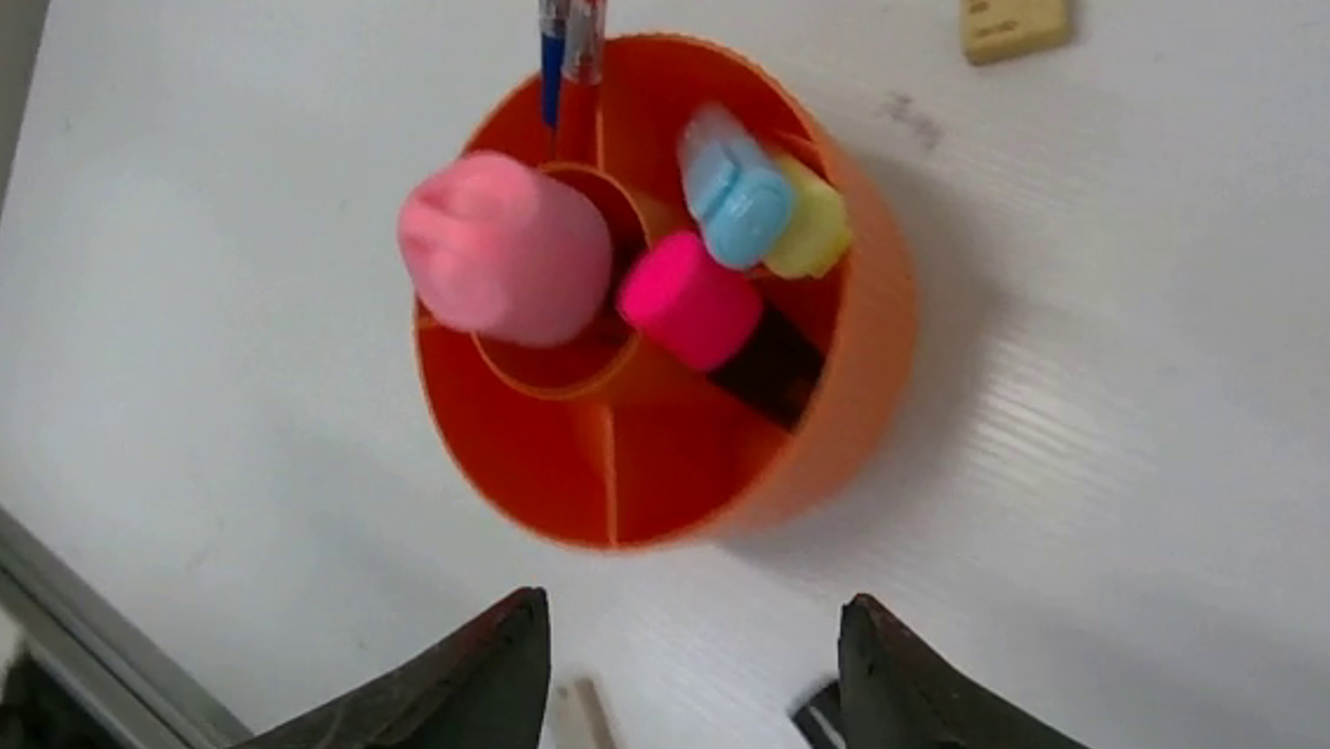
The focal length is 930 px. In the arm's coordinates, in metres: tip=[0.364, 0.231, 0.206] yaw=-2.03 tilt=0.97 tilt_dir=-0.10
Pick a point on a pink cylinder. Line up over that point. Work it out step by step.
Pink cylinder: pixel (504, 246)
Where the gripper would land: (963, 558)
Gap right in the image ≈ -0.065 m
Gap up in the image ≈ 0.074 m
Image right, in the arm's axes = (cos(yaw), sin(yaw)) = (cos(-2.03), sin(-2.03)) = (-0.443, -0.896)
Image up, in the arm's axes = (-sin(yaw), cos(yaw)) = (0.896, -0.443)
Move = gap right · image right + gap up · image up = -0.065 · (-0.443, -0.896) + 0.074 · (0.896, -0.443) = (0.095, 0.025) m
New position = tip + move = (0.364, 0.231) + (0.095, 0.025) = (0.459, 0.256) m
Distance to move = √(0.095² + 0.025²) = 0.098 m
Already lined up (within 0.02 m)? 0.098 ≥ 0.02, so no
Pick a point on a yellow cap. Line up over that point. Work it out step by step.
Yellow cap: pixel (818, 234)
Where the gripper would land: (963, 558)
Gap right in the image ≈ -0.006 m
Gap up in the image ≈ 0.080 m
Image right, in the arm's axes = (cos(yaw), sin(yaw)) = (cos(-2.03), sin(-2.03)) = (-0.443, -0.896)
Image up, in the arm's axes = (-sin(yaw), cos(yaw)) = (0.896, -0.443)
Move = gap right · image right + gap up · image up = -0.006 · (-0.443, -0.896) + 0.080 · (0.896, -0.443) = (0.074, -0.030) m
New position = tip + move = (0.364, 0.231) + (0.074, -0.030) = (0.438, 0.201) m
Distance to move = √(0.074² + (-0.030)²) = 0.080 m
Already lined up (within 0.02 m)? 0.080 ≥ 0.02, so no
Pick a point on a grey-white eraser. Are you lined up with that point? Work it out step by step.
Grey-white eraser: pixel (582, 736)
Where the gripper would land: (963, 558)
Gap right in the image ≈ -0.151 m
Gap up in the image ≈ -0.076 m
Image right, in the arm's axes = (cos(yaw), sin(yaw)) = (cos(-2.03), sin(-2.03)) = (-0.443, -0.896)
Image up, in the arm's axes = (-sin(yaw), cos(yaw)) = (0.896, -0.443)
Move = gap right · image right + gap up · image up = -0.151 · (-0.443, -0.896) + (-0.076) · (0.896, -0.443) = (-0.001, 0.169) m
New position = tip + move = (0.364, 0.231) + (-0.001, 0.169) = (0.363, 0.400) m
Distance to move = √((-0.001)² + 0.169²) = 0.169 m
Lined up (within 0.02 m)? 0.169 ≥ 0.02, so no
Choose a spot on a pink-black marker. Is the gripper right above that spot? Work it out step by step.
Pink-black marker: pixel (683, 300)
Where the gripper would land: (963, 558)
Gap right in the image ≈ -0.034 m
Gap up in the image ≈ 0.065 m
Image right, in the arm's axes = (cos(yaw), sin(yaw)) = (cos(-2.03), sin(-2.03)) = (-0.443, -0.896)
Image up, in the arm's axes = (-sin(yaw), cos(yaw)) = (0.896, -0.443)
Move = gap right · image right + gap up · image up = -0.034 · (-0.443, -0.896) + 0.065 · (0.896, -0.443) = (0.073, 0.002) m
New position = tip + move = (0.364, 0.231) + (0.073, 0.002) = (0.437, 0.233) m
Distance to move = √(0.073² + 0.002²) = 0.073 m
Lined up (within 0.02 m)? 0.073 ≥ 0.02, so no
